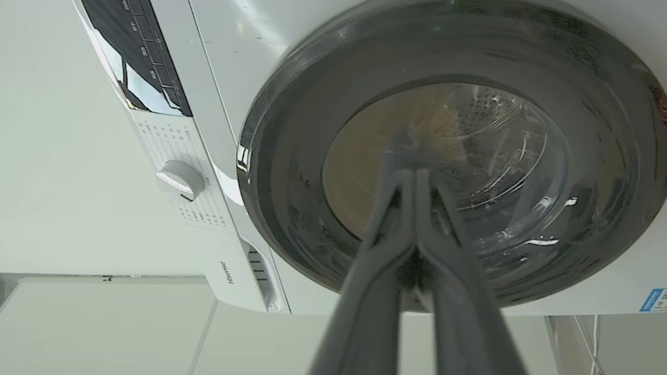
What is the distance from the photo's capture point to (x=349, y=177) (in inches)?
20.89

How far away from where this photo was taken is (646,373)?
884mm

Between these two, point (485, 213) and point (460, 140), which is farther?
point (485, 213)

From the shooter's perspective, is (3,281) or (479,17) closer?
(479,17)

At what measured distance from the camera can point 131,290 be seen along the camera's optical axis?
1884mm

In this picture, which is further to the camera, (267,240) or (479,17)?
(267,240)

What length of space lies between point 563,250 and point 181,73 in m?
0.50

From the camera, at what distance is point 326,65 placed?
14.62 inches

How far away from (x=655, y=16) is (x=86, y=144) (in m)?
1.55

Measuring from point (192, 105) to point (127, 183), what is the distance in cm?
120.3

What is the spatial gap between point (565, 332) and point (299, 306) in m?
1.09

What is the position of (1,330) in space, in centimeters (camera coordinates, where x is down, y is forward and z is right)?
(53.6, 183.8, -124.3)

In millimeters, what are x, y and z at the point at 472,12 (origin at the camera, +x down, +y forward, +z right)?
(-138, 315, 107)

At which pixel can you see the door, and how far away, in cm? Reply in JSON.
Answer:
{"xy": [292, 197], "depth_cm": 52.3}

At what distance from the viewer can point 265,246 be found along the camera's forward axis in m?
0.63

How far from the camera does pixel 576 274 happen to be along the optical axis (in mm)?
542

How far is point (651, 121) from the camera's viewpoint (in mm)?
358

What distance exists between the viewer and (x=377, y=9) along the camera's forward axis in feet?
1.11
